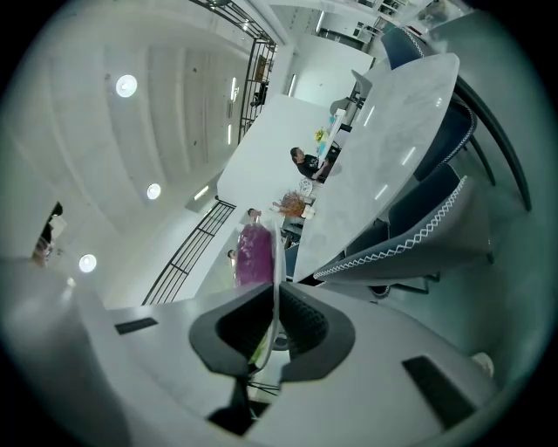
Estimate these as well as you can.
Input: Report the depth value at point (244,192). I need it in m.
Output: Point (244,192) is at a depth of 4.904 m.
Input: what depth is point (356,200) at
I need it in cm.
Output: From the lens, point (356,200) is about 42.1 cm away.
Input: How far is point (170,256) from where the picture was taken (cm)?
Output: The camera is separated from point (170,256) by 367.9 cm.
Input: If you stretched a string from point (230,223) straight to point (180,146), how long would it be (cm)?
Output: The segment joining point (230,223) and point (180,146) has a length of 455.6 cm.
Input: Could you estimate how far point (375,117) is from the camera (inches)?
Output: Point (375,117) has a depth from the camera of 15.6 in.
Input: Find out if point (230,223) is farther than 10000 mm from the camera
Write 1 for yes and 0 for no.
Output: 0
